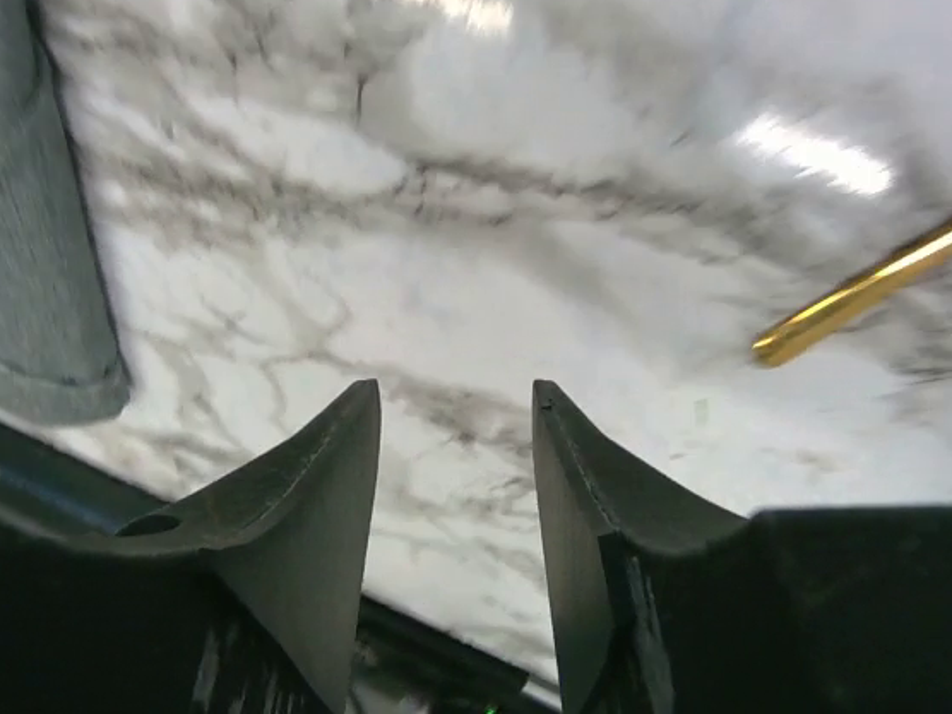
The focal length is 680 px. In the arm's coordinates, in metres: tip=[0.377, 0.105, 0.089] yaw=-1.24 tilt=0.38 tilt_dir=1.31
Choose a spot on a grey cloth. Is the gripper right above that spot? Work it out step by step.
Grey cloth: pixel (19, 307)
Spot straight below the gripper: (536, 230)
Gap right in the image ≈ -0.215 m
Gap up in the image ≈ -0.064 m
Image right, in the arm's axes = (cos(yaw), sin(yaw)) = (cos(-1.24), sin(-1.24)) = (0.325, -0.946)
Image up, in the arm's axes = (-sin(yaw), cos(yaw)) = (0.946, 0.325)
Move = gap right · image right + gap up · image up = -0.215 · (0.325, -0.946) + (-0.064) · (0.946, 0.325) = (-0.130, 0.183) m
Goal = tip + move = (0.377, 0.105) + (-0.130, 0.183) = (0.247, 0.288) m
Length of the move = √((-0.130)² + 0.183²) = 0.224 m
Lined up (within 0.02 m)? 0.224 ≥ 0.02, so no
